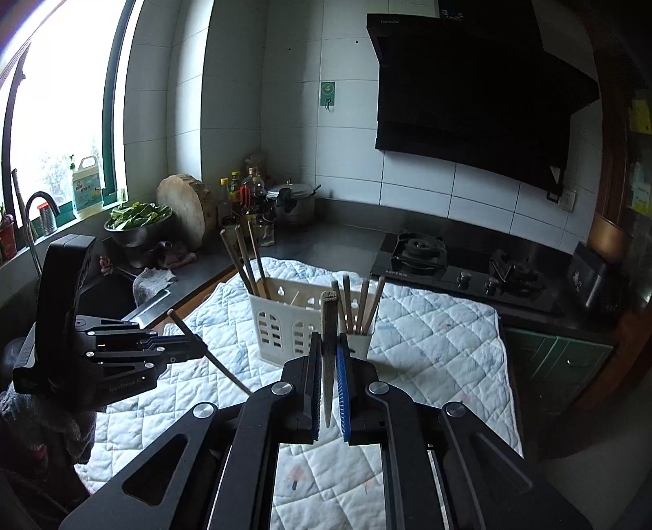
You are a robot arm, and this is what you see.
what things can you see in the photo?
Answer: there's a black gripper, a white holder with sticks or utensils, a quilted white cloth, a gas stove, a range hood, a sink, a bowl of greens, a round wooden board, some bottles and a window.
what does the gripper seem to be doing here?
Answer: sorting utensils into a holder
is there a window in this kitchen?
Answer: yes, on the left
Give the depth of the white utensil holder at (293, 326) relative to the camera. (in centimeters) A rough figure will do.
Answer: 36 cm
